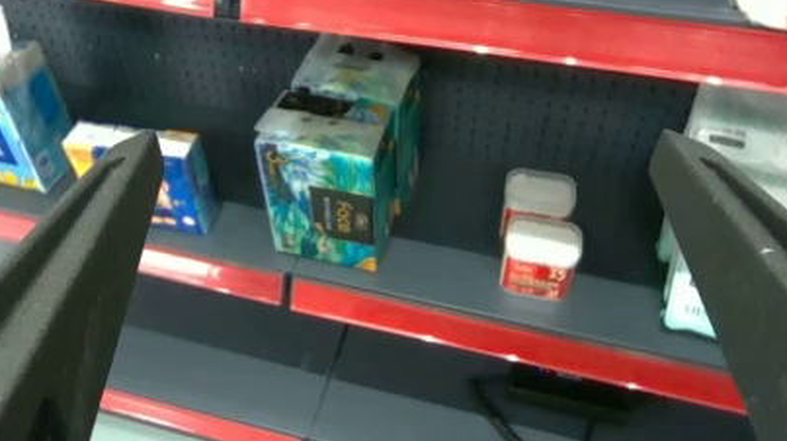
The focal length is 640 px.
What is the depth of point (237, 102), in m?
0.95
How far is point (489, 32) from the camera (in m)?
0.47
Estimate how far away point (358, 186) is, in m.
0.67
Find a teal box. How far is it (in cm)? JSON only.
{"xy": [327, 159], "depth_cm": 65.8}
